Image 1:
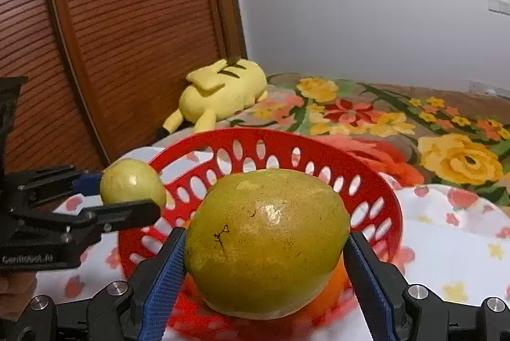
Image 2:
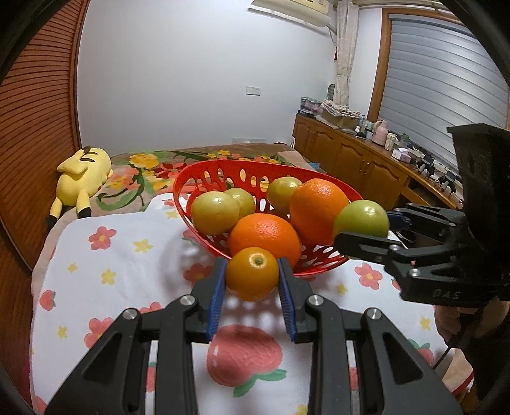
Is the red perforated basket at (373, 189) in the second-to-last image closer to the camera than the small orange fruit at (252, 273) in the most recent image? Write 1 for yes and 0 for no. 0
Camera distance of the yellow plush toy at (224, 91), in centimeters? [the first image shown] 105.4 cm
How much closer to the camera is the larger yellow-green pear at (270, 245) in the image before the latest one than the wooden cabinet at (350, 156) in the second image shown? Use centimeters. 144.7 cm
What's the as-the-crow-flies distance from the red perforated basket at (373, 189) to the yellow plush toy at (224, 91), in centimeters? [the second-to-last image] 89.2 cm
